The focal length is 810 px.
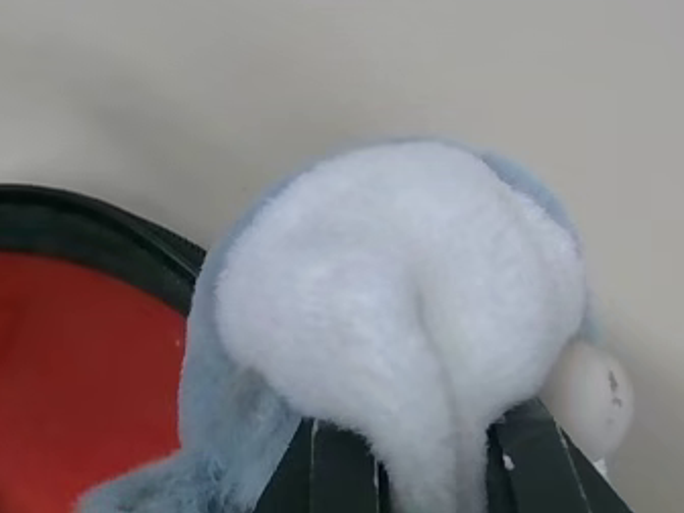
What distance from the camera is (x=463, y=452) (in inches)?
2.93

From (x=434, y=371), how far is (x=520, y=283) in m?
0.014

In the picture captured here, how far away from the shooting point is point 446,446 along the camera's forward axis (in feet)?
0.240

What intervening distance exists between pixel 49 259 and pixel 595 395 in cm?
12.3

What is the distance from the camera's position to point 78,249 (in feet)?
0.567

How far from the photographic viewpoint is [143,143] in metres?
0.205

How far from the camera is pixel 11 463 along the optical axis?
0.472ft

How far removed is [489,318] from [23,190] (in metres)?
0.127

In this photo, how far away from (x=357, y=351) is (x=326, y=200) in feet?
0.066

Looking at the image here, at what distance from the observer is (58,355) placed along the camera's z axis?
158 millimetres

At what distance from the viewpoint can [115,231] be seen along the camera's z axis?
17.1cm

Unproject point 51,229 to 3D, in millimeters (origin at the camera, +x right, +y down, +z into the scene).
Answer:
(-63, -6, 173)

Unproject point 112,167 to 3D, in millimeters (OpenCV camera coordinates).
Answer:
(-57, -22, 200)

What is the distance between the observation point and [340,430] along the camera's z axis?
7.5 centimetres

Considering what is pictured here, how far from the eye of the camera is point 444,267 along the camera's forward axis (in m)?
0.082

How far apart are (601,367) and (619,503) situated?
2.5 centimetres

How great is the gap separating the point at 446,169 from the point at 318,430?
1.28 inches

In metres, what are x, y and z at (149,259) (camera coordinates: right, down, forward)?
(-0.041, 0.001, 0.170)
